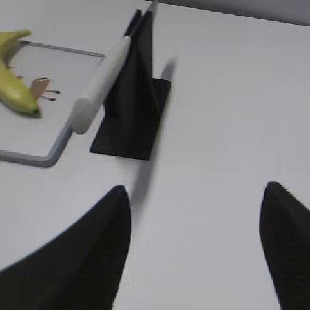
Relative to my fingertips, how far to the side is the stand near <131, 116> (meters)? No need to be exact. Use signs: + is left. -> 0.08
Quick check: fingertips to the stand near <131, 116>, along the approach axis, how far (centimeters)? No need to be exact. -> 28
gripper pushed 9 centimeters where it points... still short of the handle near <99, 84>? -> yes
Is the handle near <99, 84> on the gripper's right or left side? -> left
